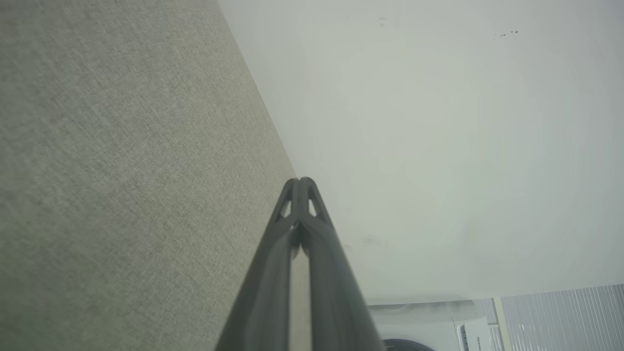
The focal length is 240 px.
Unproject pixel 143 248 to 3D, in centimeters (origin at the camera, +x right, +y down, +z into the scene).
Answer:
(-11.0, 5.4, 15.3)

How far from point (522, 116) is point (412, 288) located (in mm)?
869

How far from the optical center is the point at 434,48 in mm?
532

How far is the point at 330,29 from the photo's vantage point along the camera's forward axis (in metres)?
0.526

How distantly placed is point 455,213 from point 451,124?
14.01 inches

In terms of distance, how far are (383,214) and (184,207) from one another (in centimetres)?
75.6

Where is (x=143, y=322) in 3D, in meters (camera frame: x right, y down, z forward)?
(-0.107, 0.100, 0.146)

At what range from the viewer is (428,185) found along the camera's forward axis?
75.9cm

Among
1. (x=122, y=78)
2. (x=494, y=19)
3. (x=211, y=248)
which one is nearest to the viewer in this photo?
(x=122, y=78)

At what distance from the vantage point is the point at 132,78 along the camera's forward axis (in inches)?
6.69

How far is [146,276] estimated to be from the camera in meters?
0.152

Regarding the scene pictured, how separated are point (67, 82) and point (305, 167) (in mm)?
636

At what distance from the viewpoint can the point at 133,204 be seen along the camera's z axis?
15.3cm

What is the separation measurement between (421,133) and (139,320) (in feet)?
2.242

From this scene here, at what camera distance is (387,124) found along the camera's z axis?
646 mm

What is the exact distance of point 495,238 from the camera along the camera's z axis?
0.840 meters

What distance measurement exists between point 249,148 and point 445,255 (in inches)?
38.41

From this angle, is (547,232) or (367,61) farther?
(547,232)

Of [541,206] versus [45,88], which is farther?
[541,206]

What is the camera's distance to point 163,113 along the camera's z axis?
0.191 metres

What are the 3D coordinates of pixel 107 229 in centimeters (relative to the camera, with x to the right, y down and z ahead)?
(-11.9, 3.7, 13.5)

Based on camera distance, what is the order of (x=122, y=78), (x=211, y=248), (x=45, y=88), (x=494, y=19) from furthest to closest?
(x=494, y=19), (x=211, y=248), (x=122, y=78), (x=45, y=88)

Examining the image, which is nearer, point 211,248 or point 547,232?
point 211,248
